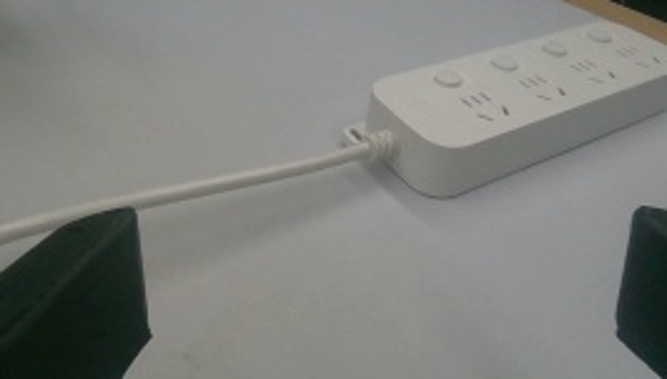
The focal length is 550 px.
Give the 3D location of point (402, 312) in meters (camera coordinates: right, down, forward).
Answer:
(0.027, 0.048, 0.215)

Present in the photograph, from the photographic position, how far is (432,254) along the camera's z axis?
239mm

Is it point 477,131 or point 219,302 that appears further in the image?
point 477,131

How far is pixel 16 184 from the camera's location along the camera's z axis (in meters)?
0.250

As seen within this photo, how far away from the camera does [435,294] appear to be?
0.223 meters

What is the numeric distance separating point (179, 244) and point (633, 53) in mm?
287

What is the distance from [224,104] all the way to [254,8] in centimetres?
13.5

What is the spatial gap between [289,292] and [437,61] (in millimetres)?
222

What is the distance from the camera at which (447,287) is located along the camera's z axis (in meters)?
0.226

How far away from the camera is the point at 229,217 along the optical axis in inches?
9.70

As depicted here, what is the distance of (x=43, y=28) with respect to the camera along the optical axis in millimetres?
367

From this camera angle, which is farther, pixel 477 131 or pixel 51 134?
pixel 51 134

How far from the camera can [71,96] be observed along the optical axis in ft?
1.011

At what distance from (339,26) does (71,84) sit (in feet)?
0.625

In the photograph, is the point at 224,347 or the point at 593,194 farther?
the point at 593,194

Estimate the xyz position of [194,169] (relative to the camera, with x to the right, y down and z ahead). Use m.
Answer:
(-0.069, -0.010, 0.269)

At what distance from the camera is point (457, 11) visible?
0.441m

